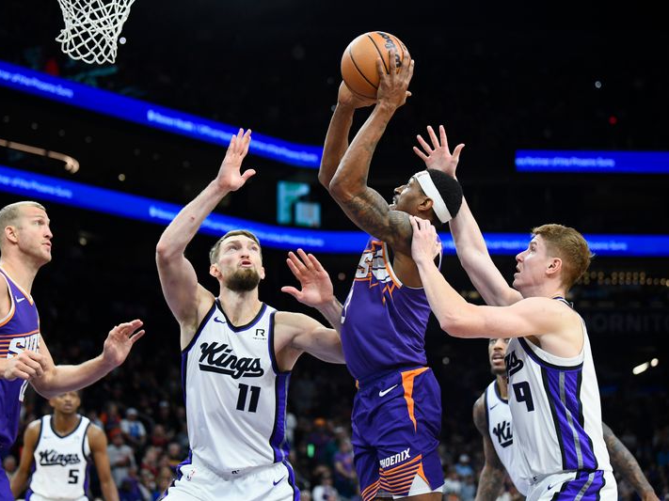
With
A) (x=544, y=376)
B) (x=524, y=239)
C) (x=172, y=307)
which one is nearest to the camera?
(x=544, y=376)

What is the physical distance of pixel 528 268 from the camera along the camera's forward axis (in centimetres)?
441

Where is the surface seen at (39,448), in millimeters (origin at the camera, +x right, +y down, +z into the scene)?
(-2772, 1868, 8286)

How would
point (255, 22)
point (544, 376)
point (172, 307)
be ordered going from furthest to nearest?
point (255, 22)
point (172, 307)
point (544, 376)

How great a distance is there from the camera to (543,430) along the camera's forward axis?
4.08 m

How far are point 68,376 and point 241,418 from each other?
1.05 meters

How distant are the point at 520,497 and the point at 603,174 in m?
11.8

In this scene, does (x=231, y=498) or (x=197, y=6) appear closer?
(x=231, y=498)

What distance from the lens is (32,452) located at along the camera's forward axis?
829cm

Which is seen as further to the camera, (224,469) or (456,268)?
(456,268)

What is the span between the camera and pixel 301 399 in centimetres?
2045

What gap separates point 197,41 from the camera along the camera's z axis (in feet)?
82.8

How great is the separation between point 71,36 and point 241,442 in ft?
10.8

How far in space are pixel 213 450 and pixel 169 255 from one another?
3.59 ft

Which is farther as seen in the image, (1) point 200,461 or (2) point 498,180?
(2) point 498,180

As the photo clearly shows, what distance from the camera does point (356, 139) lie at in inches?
177

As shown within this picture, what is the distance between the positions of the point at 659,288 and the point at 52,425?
18907 millimetres

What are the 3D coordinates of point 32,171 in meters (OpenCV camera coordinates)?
(-6.34, -1.66, 18.48)

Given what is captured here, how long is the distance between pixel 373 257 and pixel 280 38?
23.0 m

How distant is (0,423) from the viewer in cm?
460

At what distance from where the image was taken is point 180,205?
70.3ft

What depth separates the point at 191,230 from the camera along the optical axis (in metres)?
4.79

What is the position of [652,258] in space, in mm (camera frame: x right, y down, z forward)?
(8183, 194, 22627)
